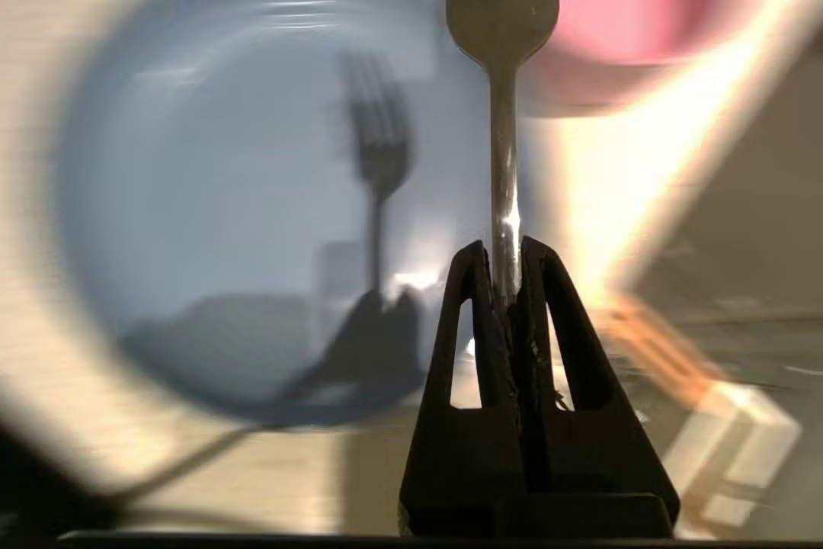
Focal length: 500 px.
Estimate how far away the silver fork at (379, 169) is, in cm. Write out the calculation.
Actual span ≈ 2.4 cm
Endpoints: (357, 172), (410, 166)
Span in pixels = √((410 - 357)² + (172 - 166)²) = 53 px
Depth = focal length × actual span / span in pixels = 500 × 2.4 / 53 = 22.6 cm
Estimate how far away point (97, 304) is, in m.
0.209
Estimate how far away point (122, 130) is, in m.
0.213
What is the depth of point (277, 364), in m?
0.217
